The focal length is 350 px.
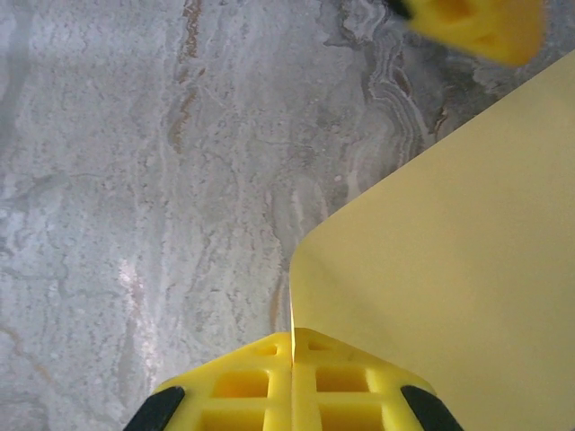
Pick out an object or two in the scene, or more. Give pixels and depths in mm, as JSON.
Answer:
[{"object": "paper", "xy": [449, 251], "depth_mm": 131}]

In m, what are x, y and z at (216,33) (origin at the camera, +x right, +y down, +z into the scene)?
(-0.037, -0.095, 0.182)

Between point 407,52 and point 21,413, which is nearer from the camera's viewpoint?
point 21,413

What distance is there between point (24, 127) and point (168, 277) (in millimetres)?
114

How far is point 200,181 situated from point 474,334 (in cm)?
12.3

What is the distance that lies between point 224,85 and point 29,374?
147 millimetres

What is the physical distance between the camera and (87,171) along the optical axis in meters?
0.162

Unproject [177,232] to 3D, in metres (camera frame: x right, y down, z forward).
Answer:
(-0.047, 0.007, 0.148)

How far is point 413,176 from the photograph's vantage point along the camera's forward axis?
14.4 cm

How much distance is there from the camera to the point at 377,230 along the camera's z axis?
13.7cm

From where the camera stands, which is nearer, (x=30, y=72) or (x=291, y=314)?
(x=291, y=314)

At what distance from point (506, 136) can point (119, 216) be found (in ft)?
0.550

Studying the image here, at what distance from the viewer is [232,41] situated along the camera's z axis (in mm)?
179

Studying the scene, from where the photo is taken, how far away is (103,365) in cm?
13.3

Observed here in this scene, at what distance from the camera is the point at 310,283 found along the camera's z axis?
13.2cm

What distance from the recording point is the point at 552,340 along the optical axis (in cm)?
11.8

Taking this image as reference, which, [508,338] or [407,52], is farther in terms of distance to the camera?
[407,52]

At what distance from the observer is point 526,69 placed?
0.157 metres
